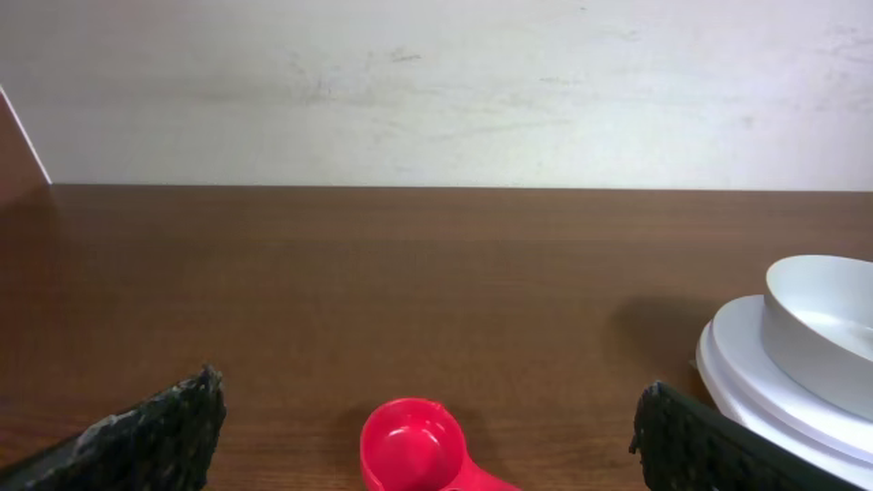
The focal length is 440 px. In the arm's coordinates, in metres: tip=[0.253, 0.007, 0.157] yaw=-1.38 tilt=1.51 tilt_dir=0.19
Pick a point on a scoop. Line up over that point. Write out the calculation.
Scoop: at (413, 446)
Going straight down, the gripper lands: below the picture
Offset right in the picture: about -0.015 m
Offset up in the picture: about 0.104 m
Picture right, in the arm's axes = (cos(yaw), sin(yaw)) = (cos(-1.38), sin(-1.38)) = (0.190, -0.982)
Picture up, in the arm's axes = (-sin(yaw), cos(yaw)) = (0.982, 0.190)
Move = offset right * picture right + offset up * picture up = -0.015 * (0.190, -0.982) + 0.104 * (0.982, 0.190) = (0.099, 0.034) m
Target = tip + move = (0.253, 0.007) + (0.099, 0.034) = (0.352, 0.041) m
Distance to move = sqrt(0.099^2 + 0.034^2) = 0.105 m
Lined up before moving (within 0.02 m)? 0.105 >= 0.02, so no
